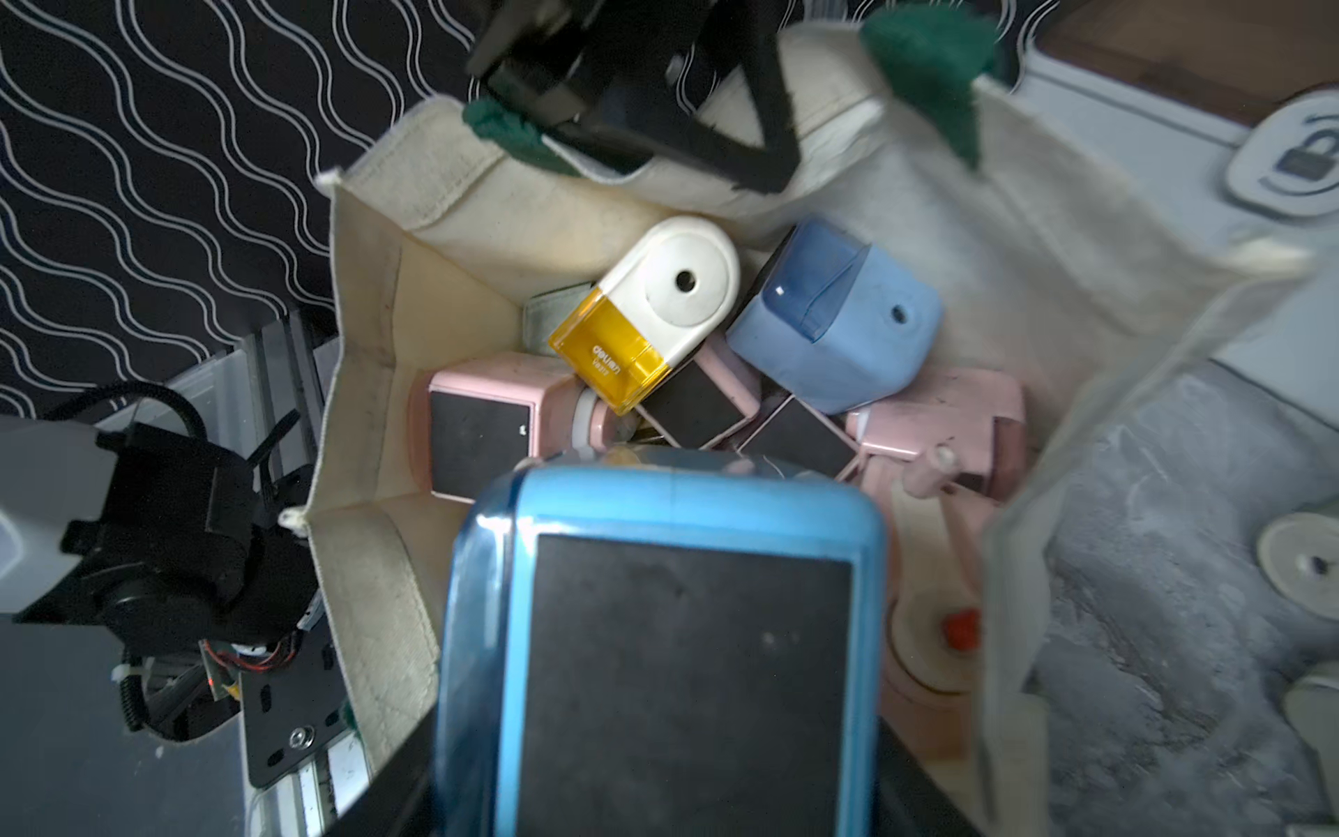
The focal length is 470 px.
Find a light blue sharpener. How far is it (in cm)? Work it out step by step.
Position in the image: (834, 329)
Endpoints: (764, 270), (915, 375)
Size in the image = √((915 − 764)² + (375 − 270)²) = 184 px
Real size ≈ 8.0 cm
Depth = focal length × real size / size in the image = 470 × 8.0 / 184 = 20.4 cm
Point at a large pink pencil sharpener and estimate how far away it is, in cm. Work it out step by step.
Position in the image: (504, 399)
Endpoints: (429, 426), (572, 426)
Size in the image = 572 − 429 = 143 px
Real size ≈ 5.9 cm
Depth = focal length × real size / size in the image = 470 × 5.9 / 143 = 19.4 cm
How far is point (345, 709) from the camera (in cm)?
27.4
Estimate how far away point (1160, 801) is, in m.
0.223
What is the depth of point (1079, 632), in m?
0.261
